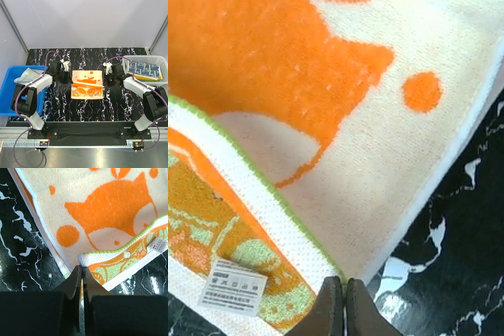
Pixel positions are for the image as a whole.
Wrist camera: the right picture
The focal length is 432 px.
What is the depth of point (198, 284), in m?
0.236
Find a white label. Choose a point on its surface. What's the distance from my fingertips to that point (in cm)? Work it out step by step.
Where the fingertips would meet: at (345, 289), depth ≈ 14.9 cm
White label: at (234, 286), depth ≈ 22.1 cm
Ahead = object depth − fingertip depth = 22.1 − 14.9 = 7.2 cm
Right of the fingertips ≈ -5.8 cm
Down from the fingertips ≈ 0.8 cm
Distance = √(ahead² + right² + down²) = √(7.2² + (-5.8)² + 0.8²) = 9.3 cm
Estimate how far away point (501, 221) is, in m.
0.199
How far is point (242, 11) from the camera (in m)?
0.203
